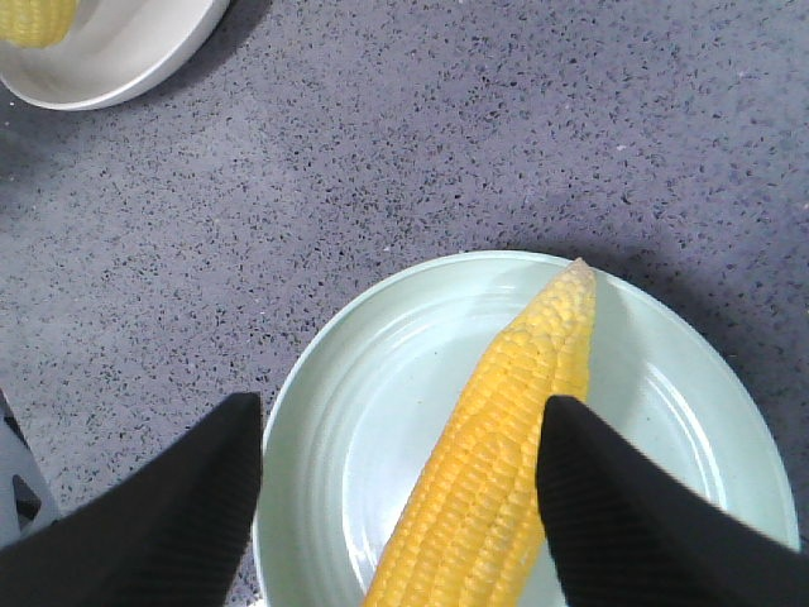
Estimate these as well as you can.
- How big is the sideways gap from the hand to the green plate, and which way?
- For the green plate: 15 millimeters to the left.
